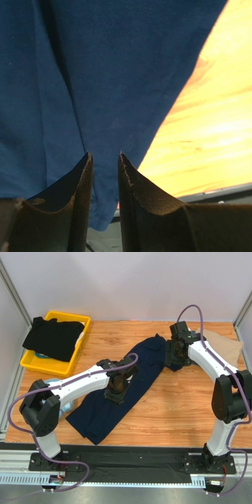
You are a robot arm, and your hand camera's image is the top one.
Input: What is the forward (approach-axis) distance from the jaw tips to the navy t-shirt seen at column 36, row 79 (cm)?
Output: 6.4 centimetres
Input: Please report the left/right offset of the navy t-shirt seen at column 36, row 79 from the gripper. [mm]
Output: 55 millimetres left
